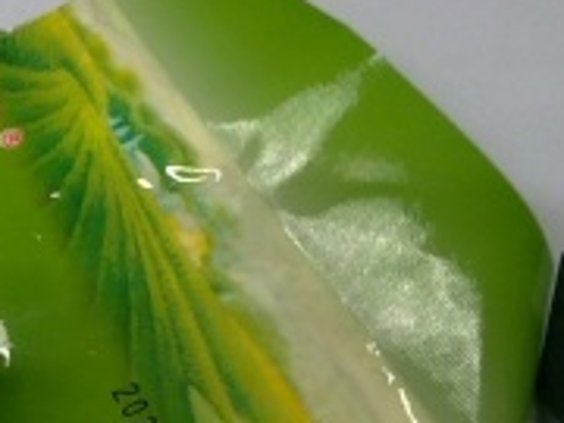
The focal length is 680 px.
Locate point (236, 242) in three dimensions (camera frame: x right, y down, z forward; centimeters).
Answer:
(-0.8, 0.5, 11.0)

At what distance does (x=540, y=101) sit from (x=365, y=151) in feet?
0.136

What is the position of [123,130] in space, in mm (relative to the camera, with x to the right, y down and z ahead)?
(-29, -15, 123)

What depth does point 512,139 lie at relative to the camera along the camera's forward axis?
0.440 feet

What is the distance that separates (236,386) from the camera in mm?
98

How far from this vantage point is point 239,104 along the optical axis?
0.411 feet

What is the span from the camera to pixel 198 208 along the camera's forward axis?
0.371 feet

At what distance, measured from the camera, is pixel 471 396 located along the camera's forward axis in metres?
0.099

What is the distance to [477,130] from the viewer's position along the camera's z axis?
137 millimetres

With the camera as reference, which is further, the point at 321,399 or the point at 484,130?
the point at 484,130

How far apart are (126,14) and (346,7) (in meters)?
0.050

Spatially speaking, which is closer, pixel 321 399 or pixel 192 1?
pixel 321 399

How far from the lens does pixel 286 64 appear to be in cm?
13.0

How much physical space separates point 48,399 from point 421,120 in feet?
0.250

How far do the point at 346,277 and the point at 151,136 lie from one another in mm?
43

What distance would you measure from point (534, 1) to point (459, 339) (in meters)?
0.087

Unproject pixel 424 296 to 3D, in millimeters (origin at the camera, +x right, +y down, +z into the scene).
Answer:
(22, 13, 108)

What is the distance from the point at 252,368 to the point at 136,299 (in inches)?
0.85

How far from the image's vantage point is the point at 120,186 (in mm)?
116

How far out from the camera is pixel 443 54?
148 mm

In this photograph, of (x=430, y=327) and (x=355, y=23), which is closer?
(x=430, y=327)
